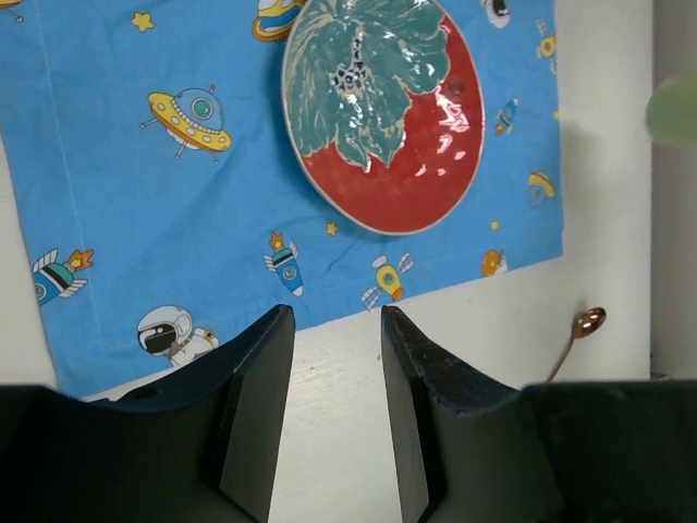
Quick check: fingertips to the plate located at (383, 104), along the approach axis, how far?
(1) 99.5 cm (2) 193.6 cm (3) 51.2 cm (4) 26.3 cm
(4) 26.3 cm
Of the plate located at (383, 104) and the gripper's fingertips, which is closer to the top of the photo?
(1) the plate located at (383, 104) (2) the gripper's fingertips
(1) the plate located at (383, 104)
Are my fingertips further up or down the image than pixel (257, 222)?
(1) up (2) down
(2) down
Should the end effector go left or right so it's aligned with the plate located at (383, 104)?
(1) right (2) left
(1) right
